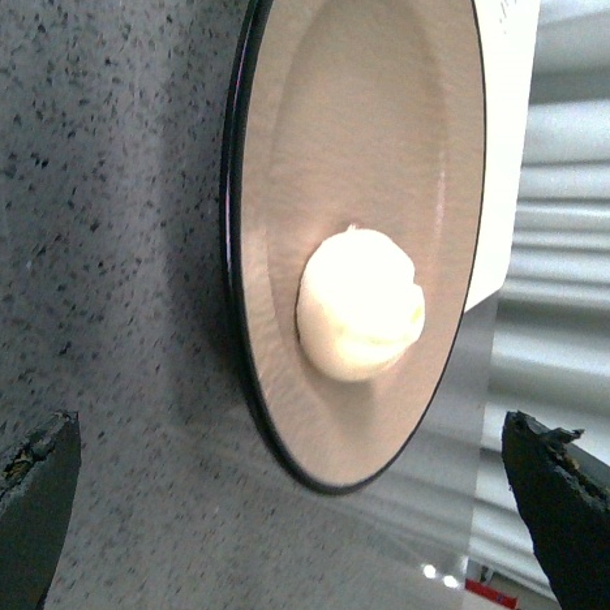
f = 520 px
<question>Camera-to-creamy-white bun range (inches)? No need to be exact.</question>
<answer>about 7 inches</answer>
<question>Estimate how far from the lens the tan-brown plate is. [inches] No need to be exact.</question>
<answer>about 8 inches</answer>
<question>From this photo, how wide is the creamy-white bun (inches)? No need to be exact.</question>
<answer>about 2 inches</answer>
